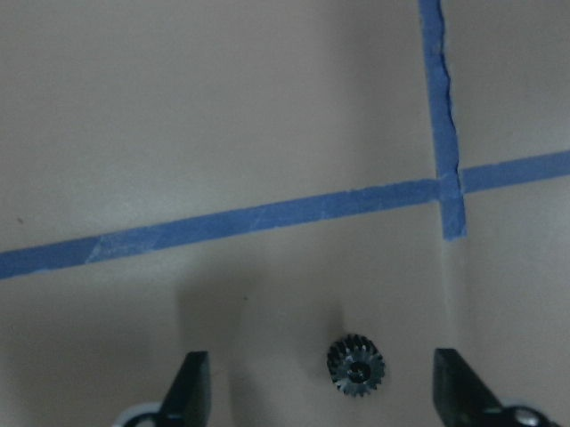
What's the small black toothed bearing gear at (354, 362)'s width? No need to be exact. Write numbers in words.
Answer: two centimetres
